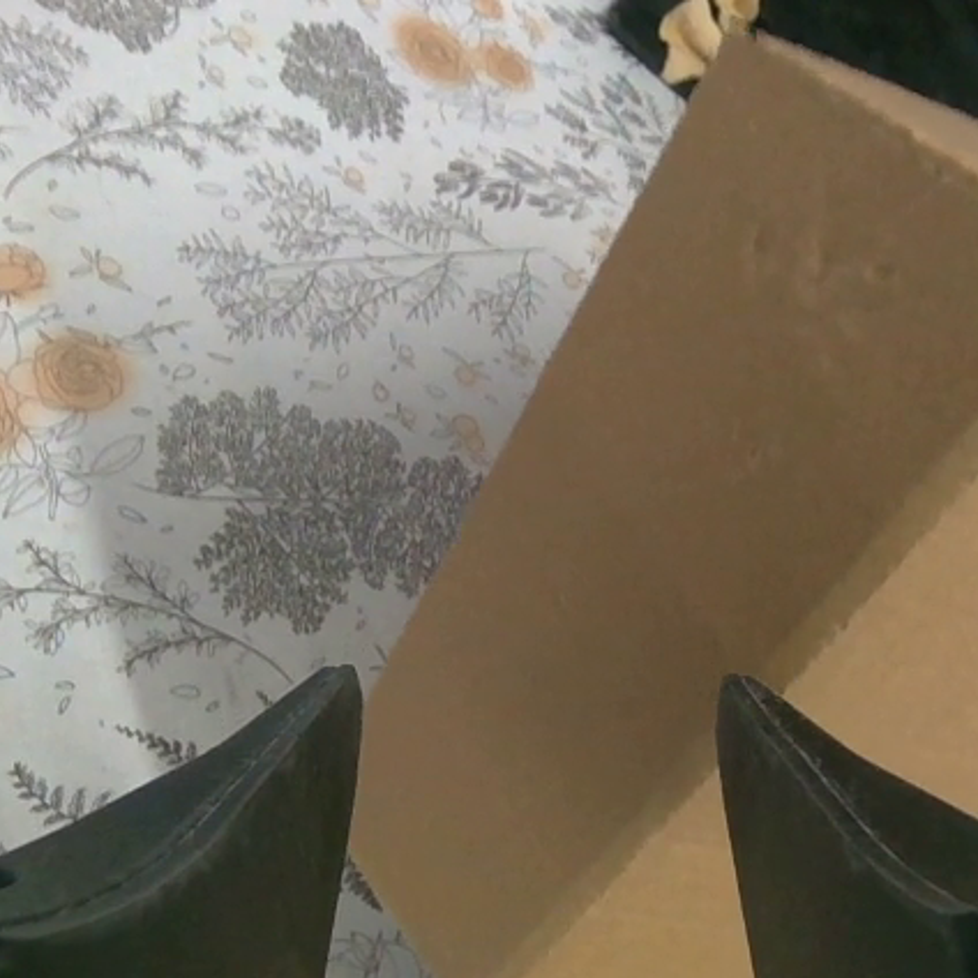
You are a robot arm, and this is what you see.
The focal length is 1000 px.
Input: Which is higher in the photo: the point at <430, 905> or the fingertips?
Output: the fingertips
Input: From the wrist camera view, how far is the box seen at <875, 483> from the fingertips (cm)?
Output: 5.6
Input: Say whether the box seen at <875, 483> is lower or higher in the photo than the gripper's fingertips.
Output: higher
